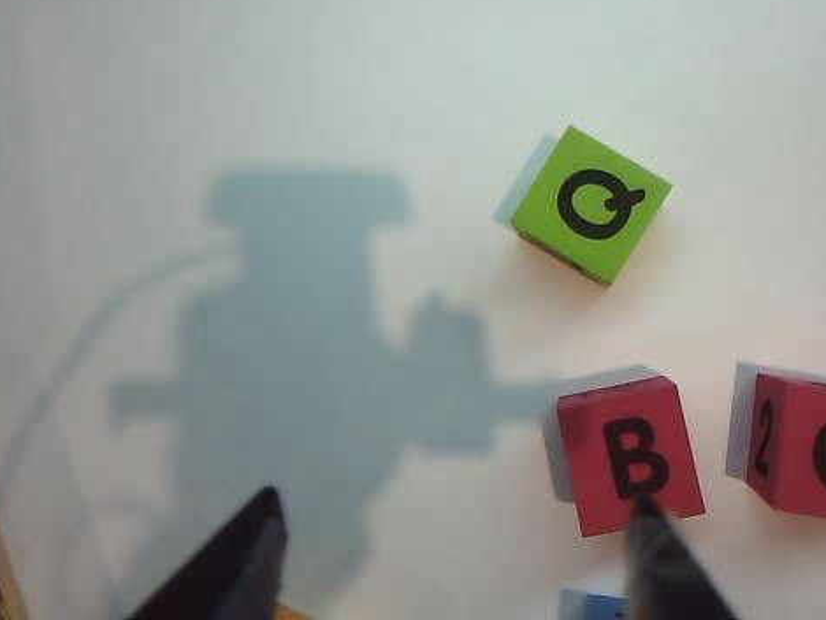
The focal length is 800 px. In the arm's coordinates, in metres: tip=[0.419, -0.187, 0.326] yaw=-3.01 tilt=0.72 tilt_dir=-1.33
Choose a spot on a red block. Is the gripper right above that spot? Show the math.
Red block: at (624, 431)
Where the gripper would land: (555, 412)
Error right in the picture ~ 0.028 m
Error up in the picture ~ -0.006 m
Picture right, in the arm's axes = (cos(yaw), sin(yaw)) = (cos(-3.01), sin(-3.01)) = (-0.991, -0.131)
Picture up, in the arm's axes = (-sin(yaw), cos(yaw)) = (0.131, -0.991)
Move = error right * picture right + error up * picture up = 0.028 * (-0.991, -0.131) + (-0.006) * (0.131, -0.991) = (-0.029, 0.002) m
Target = tip + move = (0.419, -0.187) + (-0.029, 0.002) = (0.390, -0.185) m
Length of the move = sqrt((-0.029)**2 + 0.002**2) = 0.029 m
Lined up (within 0.02 m)? 0.029 >= 0.02, so no
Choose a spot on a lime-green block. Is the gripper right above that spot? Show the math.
Lime-green block: at (589, 206)
Where the gripper would land: (555, 412)
Error right in the picture ~ 0.013 m
Error up in the picture ~ 0.086 m
Picture right, in the arm's axes = (cos(yaw), sin(yaw)) = (cos(-3.01), sin(-3.01)) = (-0.991, -0.131)
Picture up, in the arm's axes = (-sin(yaw), cos(yaw)) = (0.131, -0.991)
Move = error right * picture right + error up * picture up = 0.013 * (-0.991, -0.131) + 0.086 * (0.131, -0.991) = (-0.002, -0.087) m
Target = tip + move = (0.419, -0.187) + (-0.002, -0.087) = (0.417, -0.274) m
Length of the move = sqrt((-0.002)**2 + (-0.087)**2) = 0.087 m
Lined up (within 0.02 m)? 0.087 >= 0.02, so no
